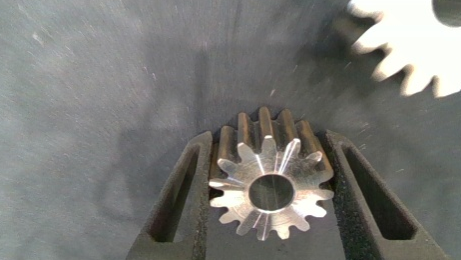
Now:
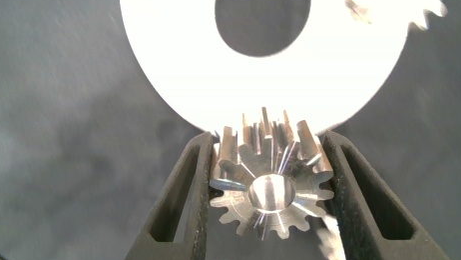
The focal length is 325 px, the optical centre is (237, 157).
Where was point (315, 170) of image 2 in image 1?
moved
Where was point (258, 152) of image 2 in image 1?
moved
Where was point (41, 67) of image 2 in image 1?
out of view
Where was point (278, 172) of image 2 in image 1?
moved
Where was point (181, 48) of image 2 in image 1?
out of view
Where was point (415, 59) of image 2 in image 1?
out of view
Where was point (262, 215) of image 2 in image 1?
moved
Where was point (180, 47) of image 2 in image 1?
out of view
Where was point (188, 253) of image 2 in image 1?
on the gripper
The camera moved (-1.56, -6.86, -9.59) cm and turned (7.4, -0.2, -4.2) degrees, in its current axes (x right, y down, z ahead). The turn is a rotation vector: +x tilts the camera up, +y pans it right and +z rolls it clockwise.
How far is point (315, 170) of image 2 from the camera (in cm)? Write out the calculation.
In image 1: it moved, so can't triangulate
Depth by eye ≈ 10.1 cm
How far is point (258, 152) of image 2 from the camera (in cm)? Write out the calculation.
In image 1: it moved, so can't triangulate
Depth by eye ≈ 9.9 cm
